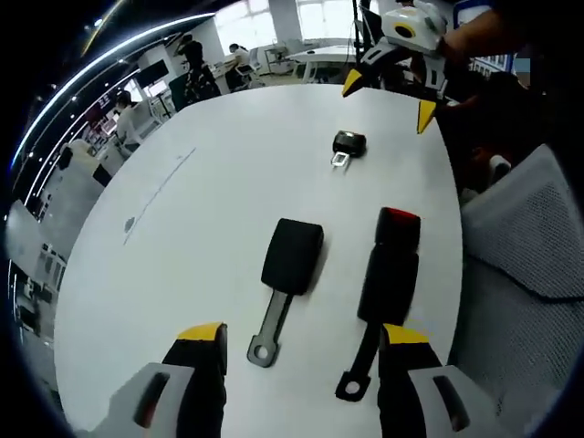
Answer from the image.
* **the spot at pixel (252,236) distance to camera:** 24.1 cm.
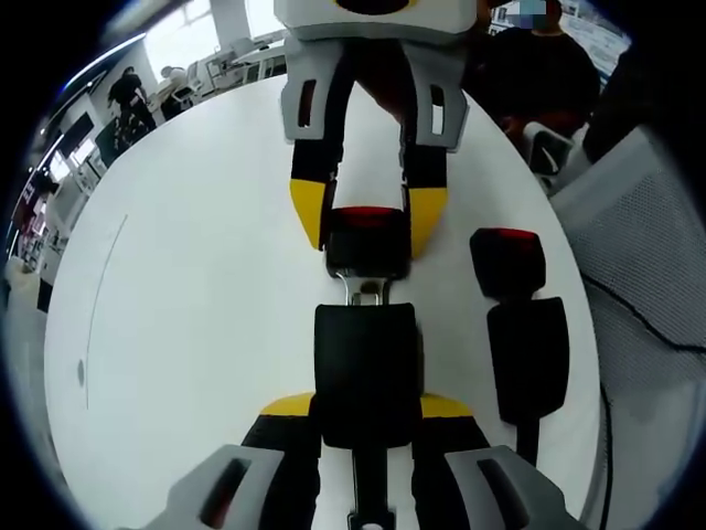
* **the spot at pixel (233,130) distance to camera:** 24.2 cm.
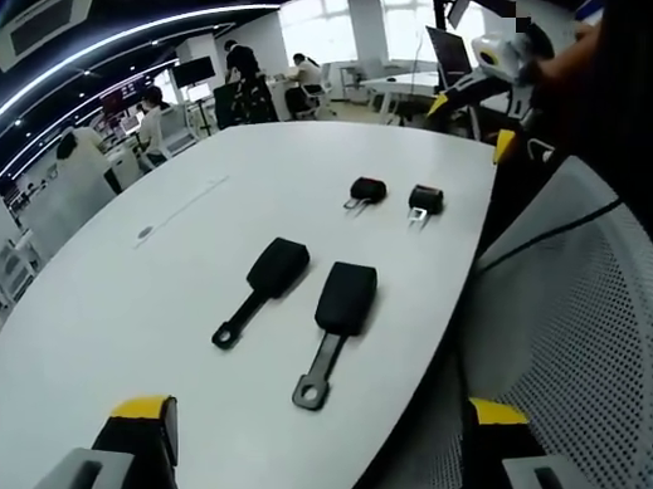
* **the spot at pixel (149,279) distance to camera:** 35.7 cm.
